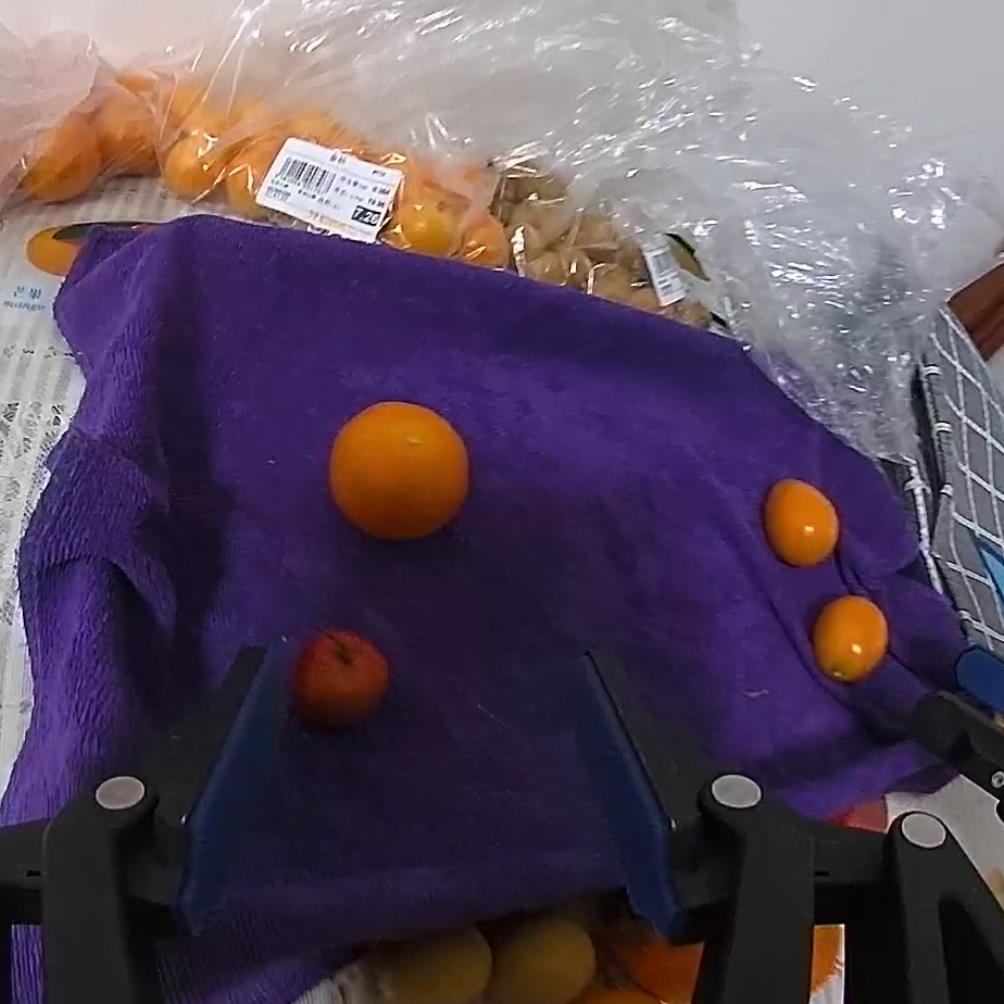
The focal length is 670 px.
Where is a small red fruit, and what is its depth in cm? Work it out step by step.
Position in the image: (340, 675)
Opposite edges: (341, 630), (341, 725)
Span in the image = 725 - 630 = 95 px
Actual span: about 2.3 cm
Depth = focal length * actual span / span in the image = 670 * 2.3 / 95 = 16.2 cm
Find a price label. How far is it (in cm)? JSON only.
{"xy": [336, 188], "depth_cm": 27.4}
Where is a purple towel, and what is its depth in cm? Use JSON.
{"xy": [549, 411], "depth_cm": 26.2}
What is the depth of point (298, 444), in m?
0.206
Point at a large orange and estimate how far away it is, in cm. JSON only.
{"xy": [400, 471], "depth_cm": 18.0}
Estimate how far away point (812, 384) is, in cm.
29.5
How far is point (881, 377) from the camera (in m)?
0.308
